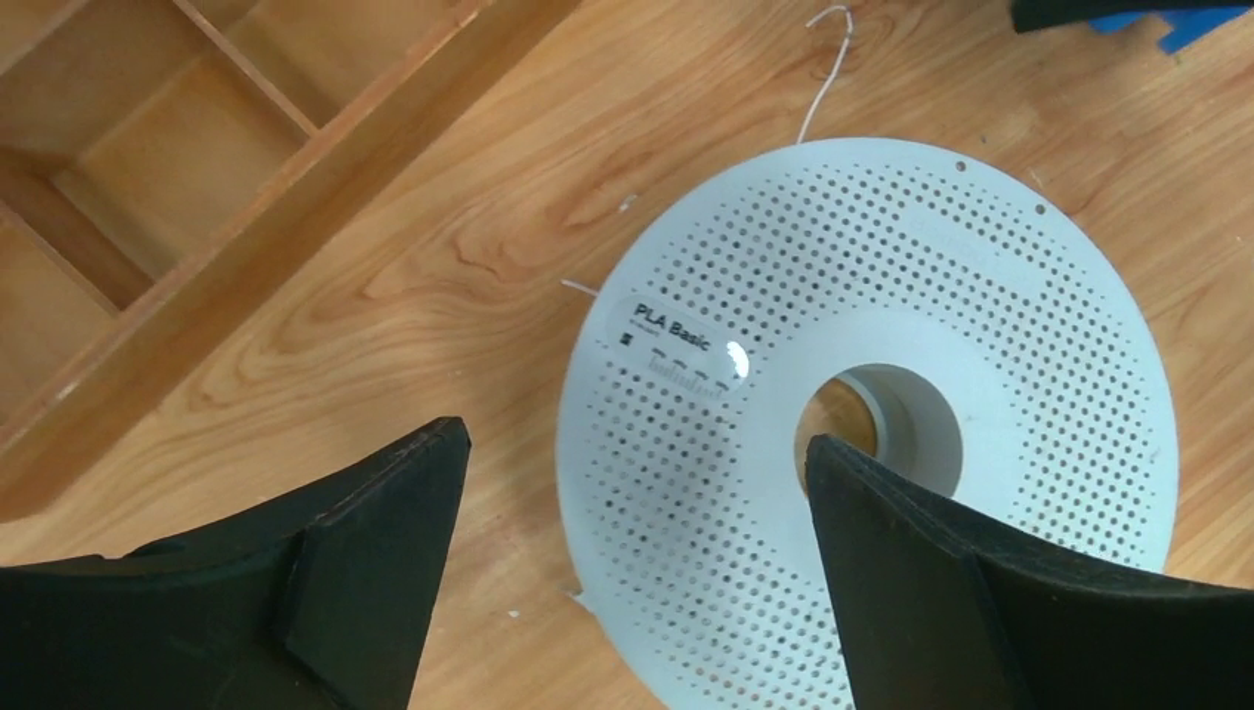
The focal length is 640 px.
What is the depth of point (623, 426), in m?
0.19
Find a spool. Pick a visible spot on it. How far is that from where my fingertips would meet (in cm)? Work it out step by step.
Where the fingertips would meet: at (635, 441), depth ~ 14.9 cm
Spool: at (947, 296), depth ~ 20.1 cm
Ahead = object depth - fingertip depth = 20.1 - 14.9 = 5.2 cm
Right of the fingertips ~ 9.8 cm
Down from the fingertips ~ -3.9 cm
Distance = sqrt(ahead**2 + right**2 + down**2) = sqrt(5.2**2 + 9.8**2 + (-3.9)**2) = 11.8 cm
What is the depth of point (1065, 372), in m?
0.20
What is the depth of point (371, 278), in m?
0.25
